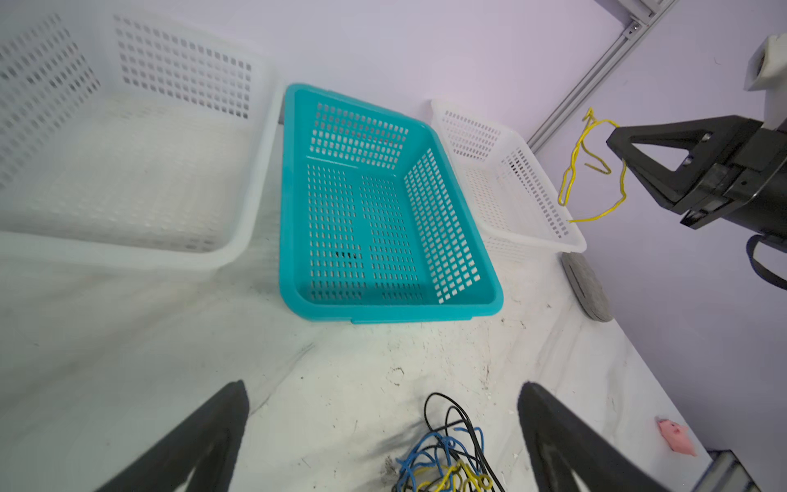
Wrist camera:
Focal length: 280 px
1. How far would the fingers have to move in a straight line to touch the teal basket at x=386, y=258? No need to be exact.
About 341 millimetres.
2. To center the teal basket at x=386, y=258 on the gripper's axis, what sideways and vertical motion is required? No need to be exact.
Right by 5 millimetres; down by 128 millimetres.
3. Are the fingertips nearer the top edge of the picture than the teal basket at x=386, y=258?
No.
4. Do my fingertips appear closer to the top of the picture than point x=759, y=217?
No.
